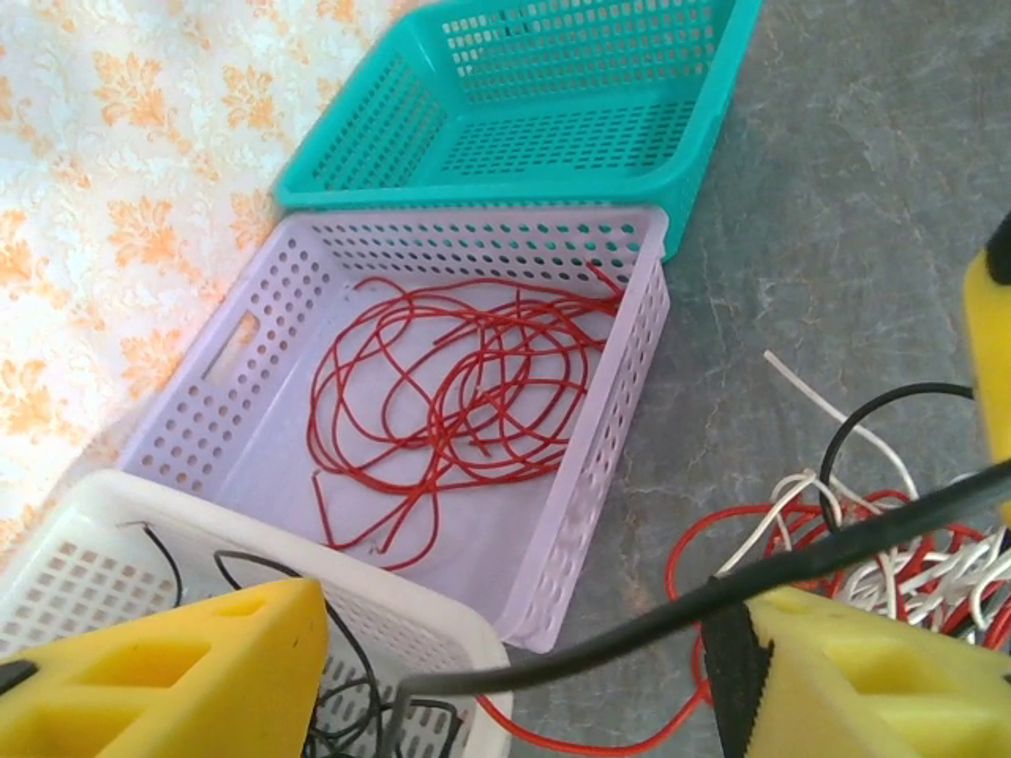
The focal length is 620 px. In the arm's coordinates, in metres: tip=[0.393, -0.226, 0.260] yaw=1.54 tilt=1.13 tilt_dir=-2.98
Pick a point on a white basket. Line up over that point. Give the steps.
White basket: at (89, 572)
Going straight down, the gripper lands: below the picture
Error right in the picture: about -0.371 m
Error up in the picture: about 0.113 m
Picture right, in the arm's axes = (cos(yaw), sin(yaw)) = (cos(1.54), sin(1.54)) = (0.031, 1.000)
Picture up, in the arm's axes = (-sin(yaw), cos(yaw)) = (-1.000, 0.031)
Move = error right * picture right + error up * picture up = -0.371 * (0.031, 1.000) + 0.113 * (-1.000, 0.031) = (-0.125, -0.367) m
Goal = tip + move = (0.393, -0.226) + (-0.125, -0.367) = (0.268, -0.593) m
Distance to move = sqrt((-0.125)^2 + (-0.367)^2) = 0.388 m
Lined up already (within 0.02 m)? 0.388 >= 0.02, so no
